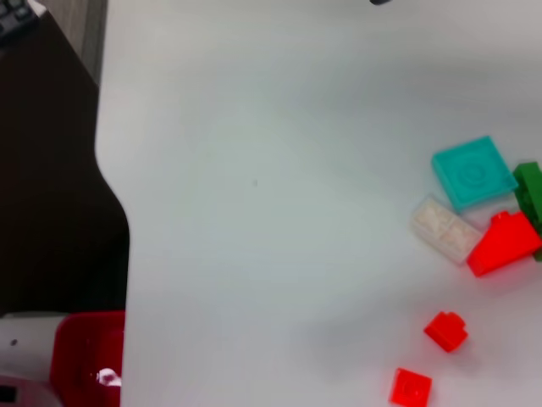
### To centre the blue block near (472,173), which direction would be productive to pan, right or left?
Right.

### If the robot collected items in top-down order as shown in the photo, which of the blue block near (472,173) or the dark red block near (411,389) would be collected later?
The dark red block.

